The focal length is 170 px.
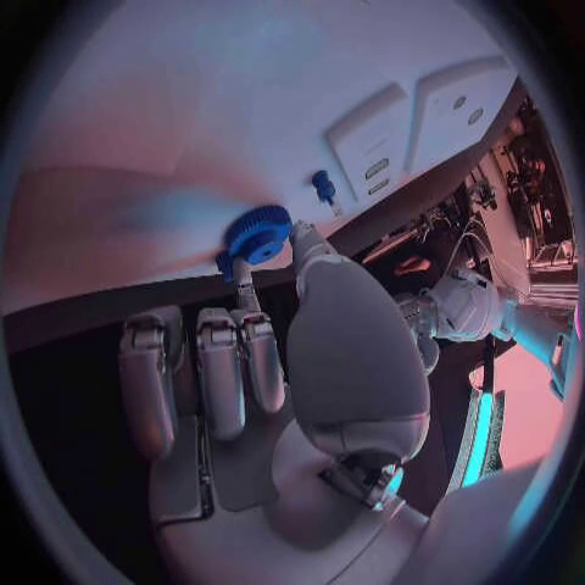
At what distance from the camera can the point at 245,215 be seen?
0.115m

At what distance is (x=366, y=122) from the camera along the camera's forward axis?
0.215 feet

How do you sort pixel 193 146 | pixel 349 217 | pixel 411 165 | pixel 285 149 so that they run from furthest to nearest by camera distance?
pixel 349 217 > pixel 411 165 > pixel 285 149 > pixel 193 146

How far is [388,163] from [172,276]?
212mm

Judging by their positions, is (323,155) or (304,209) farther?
(304,209)

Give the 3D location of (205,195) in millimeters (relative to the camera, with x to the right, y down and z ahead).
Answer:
(-47, -44, 81)

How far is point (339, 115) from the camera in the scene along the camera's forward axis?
0.214ft

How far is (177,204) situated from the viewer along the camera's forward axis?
0.243 feet

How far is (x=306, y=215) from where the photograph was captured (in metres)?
0.160

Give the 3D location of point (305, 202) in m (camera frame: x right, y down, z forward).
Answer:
(0.016, -0.064, 0.139)

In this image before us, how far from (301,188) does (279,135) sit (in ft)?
0.170

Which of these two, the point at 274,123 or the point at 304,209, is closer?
the point at 274,123

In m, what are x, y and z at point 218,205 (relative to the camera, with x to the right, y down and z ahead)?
(-0.044, -0.044, 0.093)

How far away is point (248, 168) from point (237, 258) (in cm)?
7.3

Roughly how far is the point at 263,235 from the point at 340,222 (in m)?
0.139

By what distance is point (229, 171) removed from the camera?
75 millimetres

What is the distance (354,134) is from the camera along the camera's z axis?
72 millimetres

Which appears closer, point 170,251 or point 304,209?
point 170,251

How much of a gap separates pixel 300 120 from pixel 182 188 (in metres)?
0.065

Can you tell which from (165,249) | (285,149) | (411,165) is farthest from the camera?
(411,165)

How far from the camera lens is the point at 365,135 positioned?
2.94 inches

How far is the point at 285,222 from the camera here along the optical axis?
13.0 centimetres

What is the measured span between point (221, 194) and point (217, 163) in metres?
0.021
